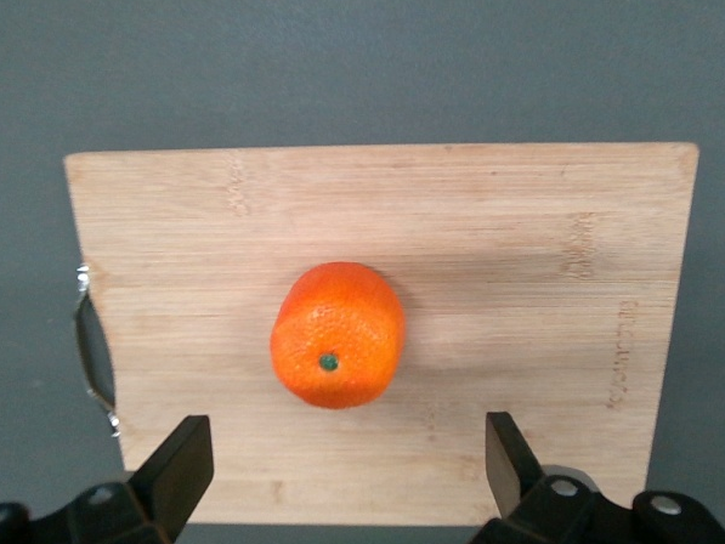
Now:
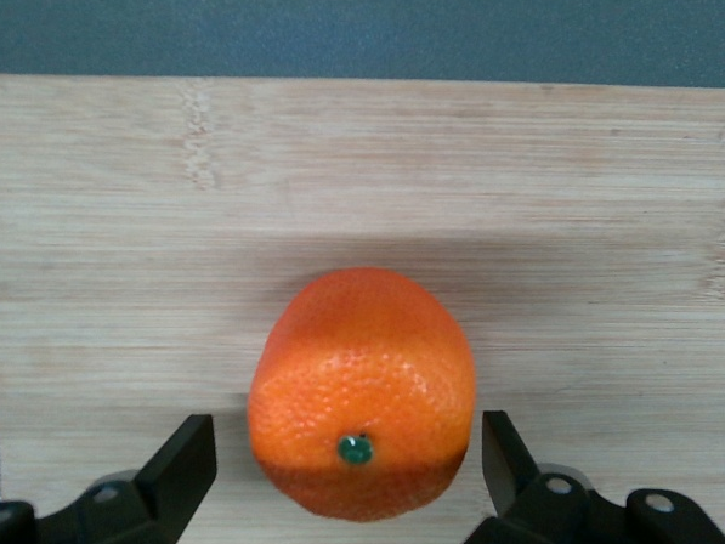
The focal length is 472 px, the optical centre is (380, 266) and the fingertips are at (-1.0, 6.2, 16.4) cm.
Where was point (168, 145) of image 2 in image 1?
[218, 190]
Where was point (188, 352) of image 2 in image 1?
[232, 318]
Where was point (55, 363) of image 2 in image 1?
[150, 326]
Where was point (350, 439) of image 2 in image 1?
[325, 356]
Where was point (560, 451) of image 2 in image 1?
[478, 383]
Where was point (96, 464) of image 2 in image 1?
[175, 393]
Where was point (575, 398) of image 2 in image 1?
[485, 346]
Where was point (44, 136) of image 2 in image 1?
[145, 187]
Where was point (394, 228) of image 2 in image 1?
[358, 237]
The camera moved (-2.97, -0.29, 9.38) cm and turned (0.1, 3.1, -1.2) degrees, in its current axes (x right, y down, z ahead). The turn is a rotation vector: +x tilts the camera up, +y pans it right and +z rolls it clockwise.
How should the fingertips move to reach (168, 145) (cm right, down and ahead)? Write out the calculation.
Match in image 1: (218, 190)
Lens distortion: small
Without the rotation = (218, 190) rotated by (-0.1, -3.1, 1.2) degrees = (191, 186)
Disparity in y = 186 - 145 = 41 px
Pixels from centre = 186 - 266 = -80 px
Depth = (focal length * move down - pixels from centre * move ahead) / disparity = (472 * (-0.29) - (-80) * 9.38) / 41 = (-136.88 - (-750.4)) / 41 = 613.52 / 41 = 15.0 cm
Right of the camera = (x - centre x) * depth / focal length = (168 - 380) * 15.0 / 472 = -6.7 cm
Down from the camera = (y - centre y) * depth / focal length = (145 - 266) * 15.0 / 472 = -3.8 cm
From the fingertips = (right, down, depth) - fingertips = (-6.7, -3.8, 15.0) - (-1.0, 6.2, 16.4) = (-5.7, -10.0, -1.4) cm
Between the fingers? no
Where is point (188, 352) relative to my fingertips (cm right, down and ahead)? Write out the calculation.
Match in image 1: (232, 318)
Lens distortion: small
Without the rotation = (232, 318) rotated by (-0.1, -3.1, 1.2) degrees = (202, 316)
Disparity in y = 316 - 352 = -36 px
Pixels from centre = 316 - 266 = 50 px
Depth = (focal length * move down - pixels from centre * move ahead) / disparity = (472 * (-0.29) - 50 * 9.38) / (-36) = (-136.88 - 469) / (-36) = -605.88 / (-36) = 16.8 cm
Right of the camera = (x - centre x) * depth / focal length = (188 - 380) * 16.8 / 472 = -6.8 cm
Down from the camera = (y - centre y) * depth / focal length = (352 - 266) * 16.8 / 472 = 3.1 cm
From the fingertips = (right, down, depth) - fingertips = (-6.8, 3.1, 16.8) - (-1.0, 6.2, 16.4) = (-5.8, -3.1, 0.4) cm
Between the fingers? no
